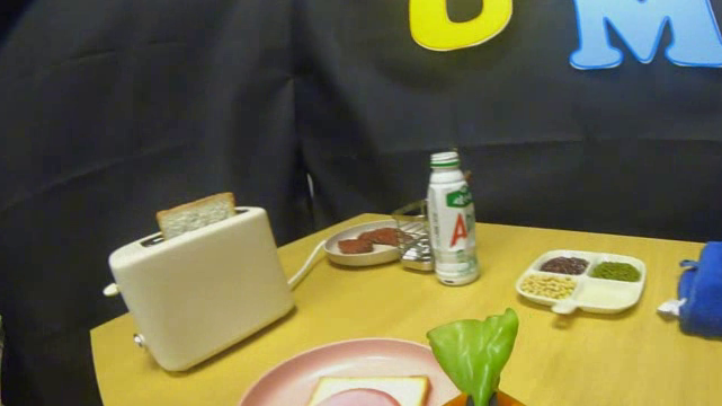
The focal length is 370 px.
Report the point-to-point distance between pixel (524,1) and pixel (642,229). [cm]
64.2 centimeters.
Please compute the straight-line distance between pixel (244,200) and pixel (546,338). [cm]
97.4 centimeters.
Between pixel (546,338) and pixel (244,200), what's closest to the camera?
Pixel (546,338).
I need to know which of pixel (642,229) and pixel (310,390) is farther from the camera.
Pixel (642,229).
